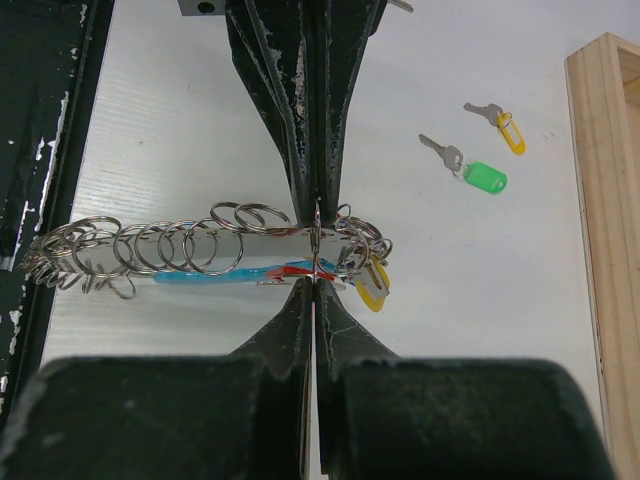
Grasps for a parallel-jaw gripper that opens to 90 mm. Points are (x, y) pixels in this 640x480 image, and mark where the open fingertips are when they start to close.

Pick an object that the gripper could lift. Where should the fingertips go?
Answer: [[459, 165], [506, 190]]

